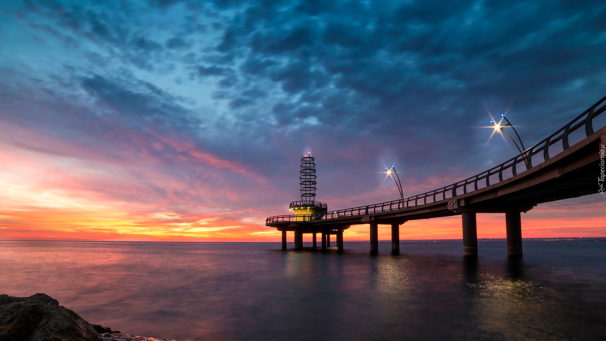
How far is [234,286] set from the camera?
21766mm

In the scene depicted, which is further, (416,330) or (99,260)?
(99,260)

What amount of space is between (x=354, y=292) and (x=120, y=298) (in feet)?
41.5

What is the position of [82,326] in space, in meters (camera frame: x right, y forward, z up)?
(-4.61, 6.90, -3.27)

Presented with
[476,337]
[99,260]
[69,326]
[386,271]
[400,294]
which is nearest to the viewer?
[69,326]

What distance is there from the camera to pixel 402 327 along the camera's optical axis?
1065cm

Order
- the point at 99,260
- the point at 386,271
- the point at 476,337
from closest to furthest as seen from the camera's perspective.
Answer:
the point at 476,337 → the point at 386,271 → the point at 99,260

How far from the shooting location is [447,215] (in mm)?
43531

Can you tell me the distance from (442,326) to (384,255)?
44505mm

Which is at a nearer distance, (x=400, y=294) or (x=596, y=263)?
(x=400, y=294)

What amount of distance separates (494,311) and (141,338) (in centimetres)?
1230

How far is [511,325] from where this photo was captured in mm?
10555

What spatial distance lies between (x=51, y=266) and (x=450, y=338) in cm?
4777

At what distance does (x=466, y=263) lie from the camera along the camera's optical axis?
33.8 metres

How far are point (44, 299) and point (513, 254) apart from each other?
4686 centimetres

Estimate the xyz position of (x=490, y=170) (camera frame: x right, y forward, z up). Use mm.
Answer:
(16451, 28922, 42)

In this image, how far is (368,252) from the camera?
69.9 m

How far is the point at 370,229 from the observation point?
59.5 meters

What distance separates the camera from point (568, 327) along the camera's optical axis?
10.4m

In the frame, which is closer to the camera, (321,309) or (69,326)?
(69,326)

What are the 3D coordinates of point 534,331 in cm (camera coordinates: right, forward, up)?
(697, 991, -482)

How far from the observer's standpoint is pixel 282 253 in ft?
214

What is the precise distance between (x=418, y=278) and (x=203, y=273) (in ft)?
61.1
